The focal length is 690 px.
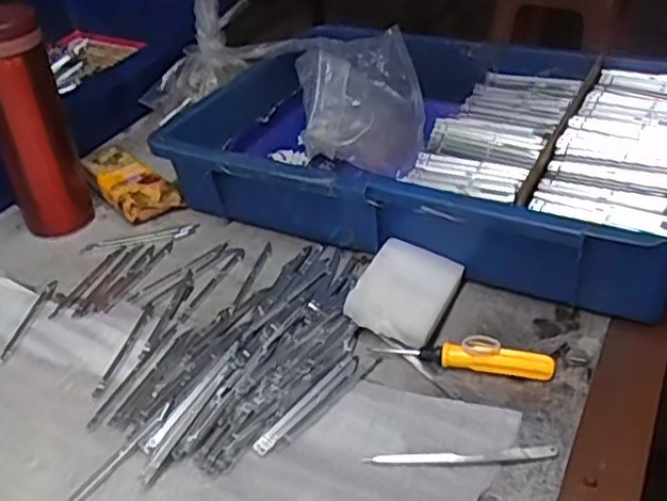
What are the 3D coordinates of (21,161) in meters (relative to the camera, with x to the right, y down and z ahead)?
(-0.248, -0.071, 0.551)

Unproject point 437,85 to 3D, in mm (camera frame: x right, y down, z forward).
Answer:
(104, -165, 695)

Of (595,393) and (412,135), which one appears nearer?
(595,393)

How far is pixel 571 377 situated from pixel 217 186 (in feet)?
0.997

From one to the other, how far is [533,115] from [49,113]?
399 mm

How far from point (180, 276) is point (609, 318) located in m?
0.314

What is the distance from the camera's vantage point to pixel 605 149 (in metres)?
0.501

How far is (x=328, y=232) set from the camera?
54.7 cm

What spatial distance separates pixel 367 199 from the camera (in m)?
0.488

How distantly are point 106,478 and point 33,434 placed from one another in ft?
0.207

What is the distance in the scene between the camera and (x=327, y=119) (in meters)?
0.598

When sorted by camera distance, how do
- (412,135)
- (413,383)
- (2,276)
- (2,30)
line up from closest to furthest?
(413,383) → (2,30) → (2,276) → (412,135)

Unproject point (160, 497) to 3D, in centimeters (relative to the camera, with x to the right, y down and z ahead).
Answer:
(-9.6, 13.6, 38.2)

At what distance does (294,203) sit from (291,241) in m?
0.047

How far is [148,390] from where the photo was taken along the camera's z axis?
0.444 m

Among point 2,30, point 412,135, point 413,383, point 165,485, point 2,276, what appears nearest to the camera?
point 165,485

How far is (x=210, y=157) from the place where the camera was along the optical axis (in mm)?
536

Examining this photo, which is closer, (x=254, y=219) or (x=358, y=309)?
(x=358, y=309)

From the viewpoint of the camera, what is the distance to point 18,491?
0.393 m

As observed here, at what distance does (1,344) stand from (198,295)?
0.141 metres

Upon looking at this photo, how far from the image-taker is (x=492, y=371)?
43.6cm

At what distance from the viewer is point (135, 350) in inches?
18.85

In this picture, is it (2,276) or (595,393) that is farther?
(2,276)
